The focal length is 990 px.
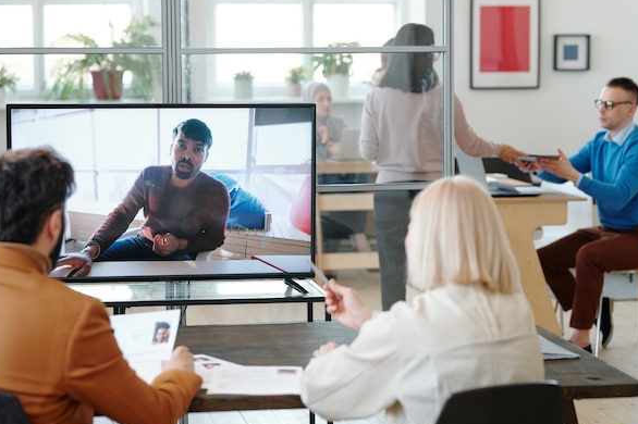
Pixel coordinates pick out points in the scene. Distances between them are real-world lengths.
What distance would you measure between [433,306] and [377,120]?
6.02 feet

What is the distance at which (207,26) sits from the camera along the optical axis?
3260 mm

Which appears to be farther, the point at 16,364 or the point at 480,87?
the point at 480,87

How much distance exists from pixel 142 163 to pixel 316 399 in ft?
4.18

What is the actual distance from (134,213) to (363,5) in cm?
122

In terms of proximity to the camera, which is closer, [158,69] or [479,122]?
[158,69]

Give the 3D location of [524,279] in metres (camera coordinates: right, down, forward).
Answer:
(0.96, 0.32, 4.66)

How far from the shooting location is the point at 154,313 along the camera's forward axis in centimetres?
232

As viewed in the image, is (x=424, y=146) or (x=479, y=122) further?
(x=479, y=122)

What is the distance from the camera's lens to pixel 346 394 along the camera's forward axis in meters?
1.71

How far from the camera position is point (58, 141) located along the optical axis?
2830mm

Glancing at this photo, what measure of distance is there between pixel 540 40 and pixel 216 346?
6.00m

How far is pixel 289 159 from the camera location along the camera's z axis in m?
2.87

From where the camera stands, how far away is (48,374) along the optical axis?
1574 millimetres

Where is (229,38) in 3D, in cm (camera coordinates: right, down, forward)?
(-30, -59, 336)

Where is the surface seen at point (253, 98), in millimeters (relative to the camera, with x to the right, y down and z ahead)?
(-247, -427, 3724)

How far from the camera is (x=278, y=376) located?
1988 mm

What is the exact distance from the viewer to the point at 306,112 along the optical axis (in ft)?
9.43

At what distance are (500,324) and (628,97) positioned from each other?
326 centimetres

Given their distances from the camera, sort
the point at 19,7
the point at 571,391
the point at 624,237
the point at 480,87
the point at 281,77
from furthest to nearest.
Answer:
the point at 480,87 > the point at 624,237 > the point at 281,77 > the point at 19,7 > the point at 571,391

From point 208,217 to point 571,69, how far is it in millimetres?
5488

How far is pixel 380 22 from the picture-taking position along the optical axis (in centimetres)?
347

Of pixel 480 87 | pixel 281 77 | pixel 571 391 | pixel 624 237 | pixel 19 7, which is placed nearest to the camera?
pixel 571 391
